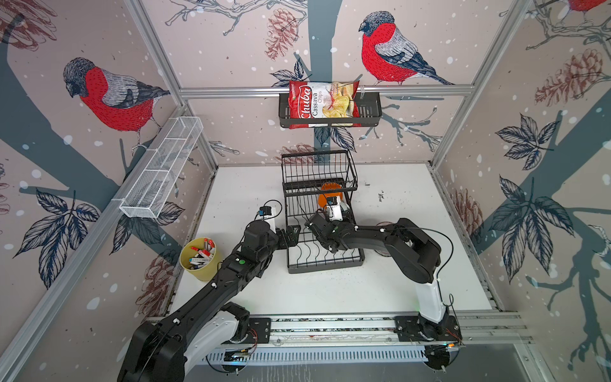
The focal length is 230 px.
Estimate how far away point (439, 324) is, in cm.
62.7
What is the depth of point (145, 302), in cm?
77.3
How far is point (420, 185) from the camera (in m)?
1.16
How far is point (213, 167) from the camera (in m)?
1.25
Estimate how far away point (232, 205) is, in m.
1.08
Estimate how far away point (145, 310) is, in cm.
77.1
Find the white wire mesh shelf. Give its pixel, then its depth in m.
(179, 138), 0.902 m
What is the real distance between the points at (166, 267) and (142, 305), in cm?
15.0
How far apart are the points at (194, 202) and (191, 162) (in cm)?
20.0
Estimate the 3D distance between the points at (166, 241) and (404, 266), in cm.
84.6
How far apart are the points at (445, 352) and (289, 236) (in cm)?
59.6
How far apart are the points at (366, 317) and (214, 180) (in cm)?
93.6
